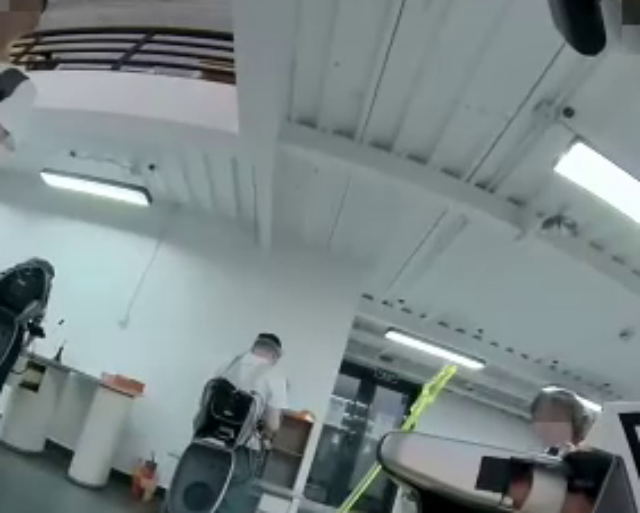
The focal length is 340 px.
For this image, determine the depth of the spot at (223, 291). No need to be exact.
around 294 cm
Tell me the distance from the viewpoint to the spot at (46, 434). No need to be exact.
around 190 cm
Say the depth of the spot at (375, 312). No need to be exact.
around 382 cm
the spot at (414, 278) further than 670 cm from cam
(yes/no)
no
